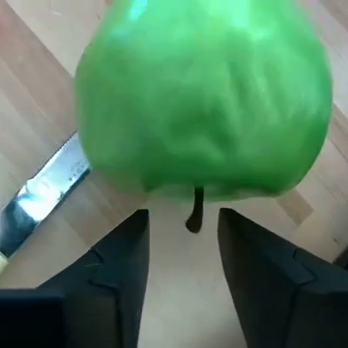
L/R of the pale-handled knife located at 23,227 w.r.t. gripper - left
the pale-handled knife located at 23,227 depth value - 128 mm
